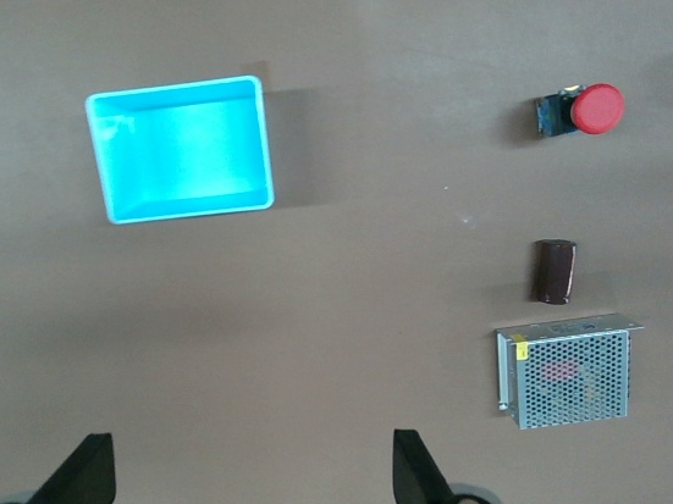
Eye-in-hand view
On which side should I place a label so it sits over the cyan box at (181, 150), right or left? left
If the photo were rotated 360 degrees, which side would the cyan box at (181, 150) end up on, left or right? left
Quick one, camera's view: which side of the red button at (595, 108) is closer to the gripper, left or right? left
